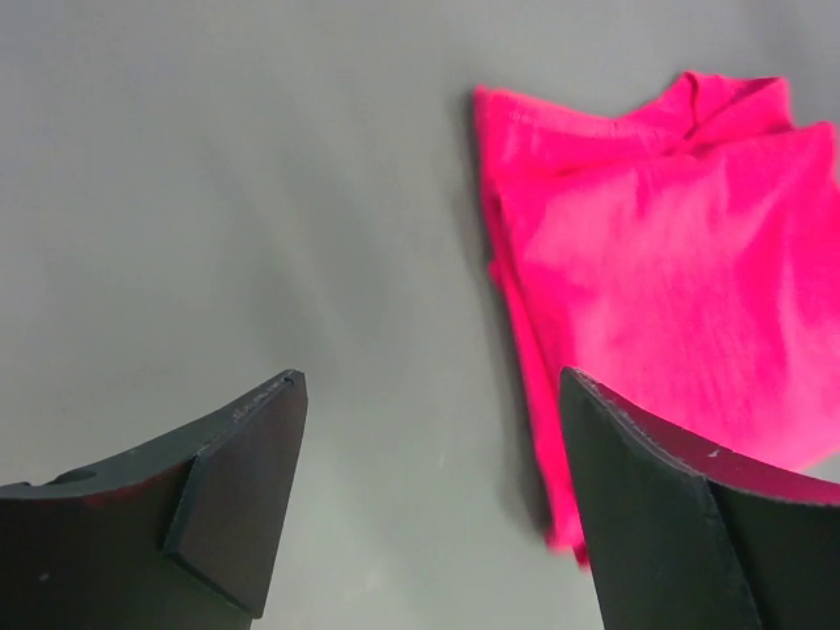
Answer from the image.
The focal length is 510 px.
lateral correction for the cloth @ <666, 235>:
Right
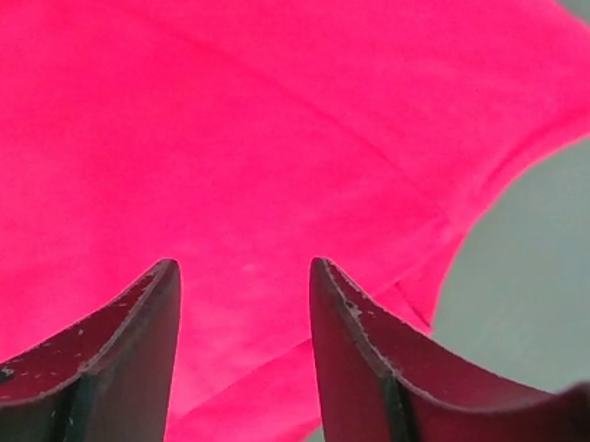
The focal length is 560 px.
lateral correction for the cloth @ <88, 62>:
Left
